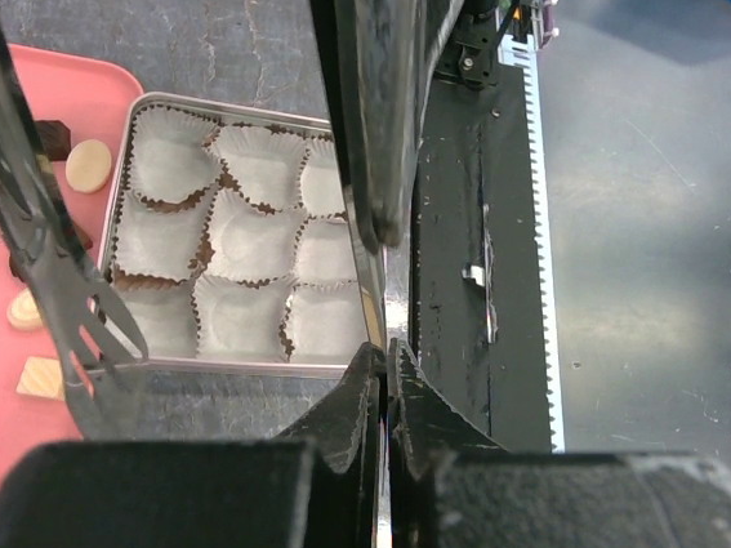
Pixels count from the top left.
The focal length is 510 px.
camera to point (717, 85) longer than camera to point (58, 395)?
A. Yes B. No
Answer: A.
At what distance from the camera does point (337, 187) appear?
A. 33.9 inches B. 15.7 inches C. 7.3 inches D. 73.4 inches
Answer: B.
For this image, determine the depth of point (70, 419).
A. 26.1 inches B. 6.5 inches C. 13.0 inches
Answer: C.
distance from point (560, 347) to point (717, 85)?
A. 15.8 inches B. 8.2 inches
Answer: A.
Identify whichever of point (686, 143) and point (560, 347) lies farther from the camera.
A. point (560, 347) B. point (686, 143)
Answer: B.
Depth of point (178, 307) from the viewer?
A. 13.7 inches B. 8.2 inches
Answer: A.
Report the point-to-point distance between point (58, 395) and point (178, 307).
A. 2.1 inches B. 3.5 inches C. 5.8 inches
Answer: B.
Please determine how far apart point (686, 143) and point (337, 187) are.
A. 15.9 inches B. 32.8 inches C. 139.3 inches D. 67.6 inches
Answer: A.
